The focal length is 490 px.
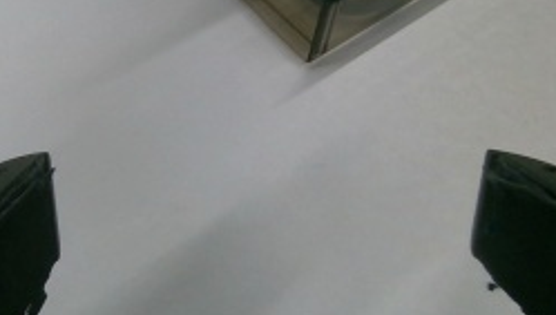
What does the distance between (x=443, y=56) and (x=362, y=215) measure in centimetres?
7.6

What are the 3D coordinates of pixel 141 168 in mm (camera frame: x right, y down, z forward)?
(-44, 4, 154)

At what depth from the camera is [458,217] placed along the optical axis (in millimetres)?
160

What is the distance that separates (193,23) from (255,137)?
0.056 meters

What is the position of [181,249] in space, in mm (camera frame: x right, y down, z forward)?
(-29, 27, 143)

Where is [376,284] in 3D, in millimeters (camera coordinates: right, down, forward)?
(28, 37, 146)

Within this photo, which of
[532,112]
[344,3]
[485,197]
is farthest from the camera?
[532,112]

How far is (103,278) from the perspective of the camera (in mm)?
136

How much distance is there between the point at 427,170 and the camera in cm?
16.7

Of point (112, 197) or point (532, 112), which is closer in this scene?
point (112, 197)

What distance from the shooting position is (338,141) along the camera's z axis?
168 mm

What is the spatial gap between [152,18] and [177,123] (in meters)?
0.051

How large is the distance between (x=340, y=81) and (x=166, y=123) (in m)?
0.065

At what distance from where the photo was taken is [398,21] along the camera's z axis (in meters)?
0.199

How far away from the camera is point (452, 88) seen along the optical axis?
0.605 feet

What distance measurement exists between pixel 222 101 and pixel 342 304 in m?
0.077

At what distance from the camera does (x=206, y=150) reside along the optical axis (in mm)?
160

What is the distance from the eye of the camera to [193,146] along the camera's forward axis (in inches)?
6.30

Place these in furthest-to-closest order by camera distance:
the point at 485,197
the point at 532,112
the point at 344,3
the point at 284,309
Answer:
the point at 532,112
the point at 344,3
the point at 284,309
the point at 485,197

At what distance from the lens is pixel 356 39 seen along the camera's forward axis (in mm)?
191

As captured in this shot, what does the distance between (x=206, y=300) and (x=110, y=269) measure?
0.097ft

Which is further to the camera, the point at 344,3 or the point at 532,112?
the point at 532,112

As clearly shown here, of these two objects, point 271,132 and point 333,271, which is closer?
point 333,271
